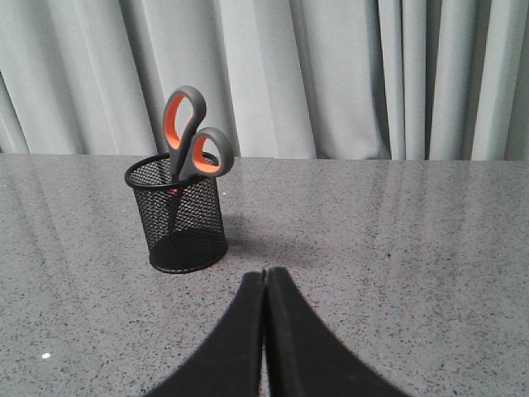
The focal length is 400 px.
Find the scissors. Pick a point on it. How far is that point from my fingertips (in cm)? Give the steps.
Where the fingertips would meet: pixel (270, 299), depth ≈ 11.7 cm
Scissors: pixel (188, 163), depth ≈ 35.0 cm
Ahead = object depth - fingertip depth = 35.0 - 11.7 = 23.3 cm
Right of the fingertips ≈ -7.0 cm
Down from the fingertips ≈ -5.5 cm
Total distance = √(ahead² + right² + down²) = √(23.3² + (-7.0)² + (-5.5)²) = 24.9 cm
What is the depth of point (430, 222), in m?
0.441
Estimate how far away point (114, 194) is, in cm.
57.9
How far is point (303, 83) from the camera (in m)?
0.634
